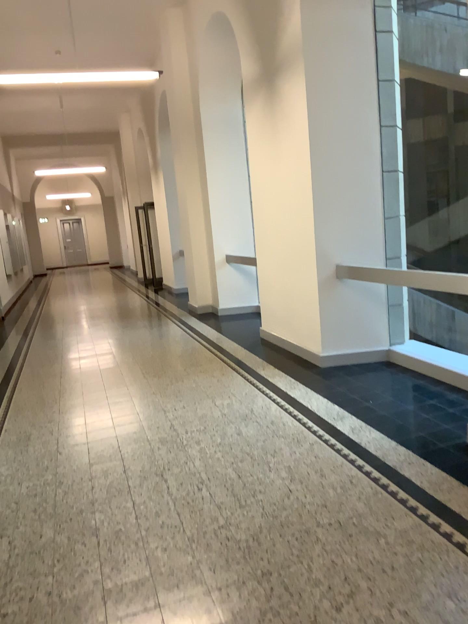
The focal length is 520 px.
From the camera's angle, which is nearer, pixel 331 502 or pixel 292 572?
pixel 292 572

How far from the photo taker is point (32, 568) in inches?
91.0

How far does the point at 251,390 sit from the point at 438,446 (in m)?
1.75

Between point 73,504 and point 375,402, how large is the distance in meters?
2.24

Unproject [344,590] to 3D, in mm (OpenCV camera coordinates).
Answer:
(418, 1074, 1995)

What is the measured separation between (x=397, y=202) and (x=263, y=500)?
314 cm

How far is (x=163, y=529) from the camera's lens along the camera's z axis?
2.51m

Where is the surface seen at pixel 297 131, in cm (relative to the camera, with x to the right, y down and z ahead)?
(58, -165, 481)

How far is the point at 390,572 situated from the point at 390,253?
324 centimetres

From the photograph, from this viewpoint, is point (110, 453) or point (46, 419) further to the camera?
point (46, 419)

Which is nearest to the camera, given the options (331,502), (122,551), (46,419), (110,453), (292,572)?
(292,572)

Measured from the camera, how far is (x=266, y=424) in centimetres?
369

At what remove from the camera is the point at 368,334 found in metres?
4.89

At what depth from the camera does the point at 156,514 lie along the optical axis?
8.69 feet

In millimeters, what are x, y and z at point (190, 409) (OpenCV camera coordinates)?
(-355, 787, 4117)

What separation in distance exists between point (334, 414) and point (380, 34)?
3.22 m

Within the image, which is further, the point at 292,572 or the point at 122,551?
the point at 122,551

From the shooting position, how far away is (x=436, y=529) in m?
2.34

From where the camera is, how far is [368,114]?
4.55 meters

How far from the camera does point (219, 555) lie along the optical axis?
7.45 feet

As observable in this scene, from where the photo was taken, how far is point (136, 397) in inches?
178

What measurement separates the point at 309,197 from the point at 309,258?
1.80ft

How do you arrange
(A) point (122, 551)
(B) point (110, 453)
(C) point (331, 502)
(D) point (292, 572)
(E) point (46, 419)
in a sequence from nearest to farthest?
1. (D) point (292, 572)
2. (A) point (122, 551)
3. (C) point (331, 502)
4. (B) point (110, 453)
5. (E) point (46, 419)
